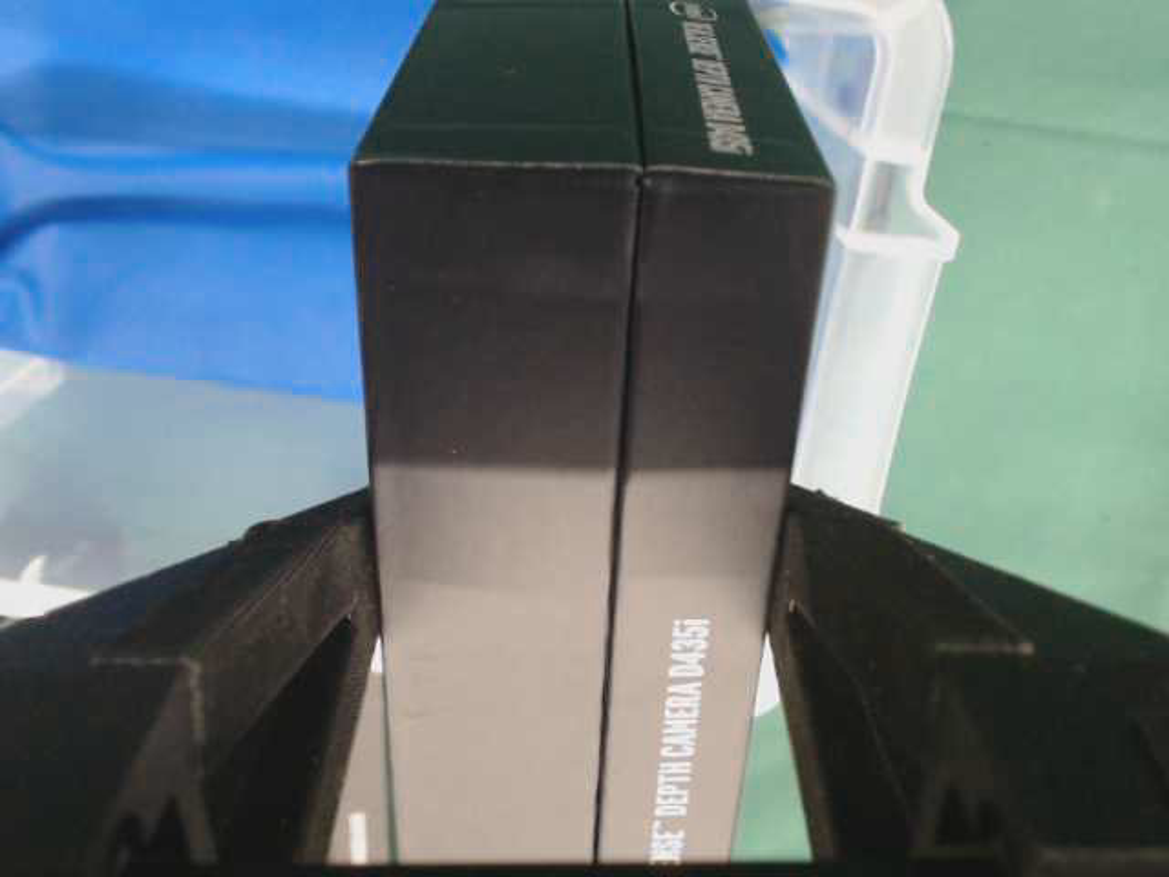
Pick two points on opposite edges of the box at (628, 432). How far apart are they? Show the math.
True span ~ 4.5 cm
Edge pixels: (368, 432), (797, 432)
Span in pixels = 797 - 368 = 429 px
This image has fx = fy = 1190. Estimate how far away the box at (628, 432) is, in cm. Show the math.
Distance from the camera = focal length * true span / span in pixels = 1190 * 4.5 / 429 = 12.5 cm
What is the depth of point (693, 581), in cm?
14.3
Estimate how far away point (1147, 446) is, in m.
0.458
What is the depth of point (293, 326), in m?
0.420
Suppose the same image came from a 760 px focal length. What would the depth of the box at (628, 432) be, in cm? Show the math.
Distance from the camera = focal length * true span / span in pixels = 760 * 4.5 / 429 = 8.0 cm
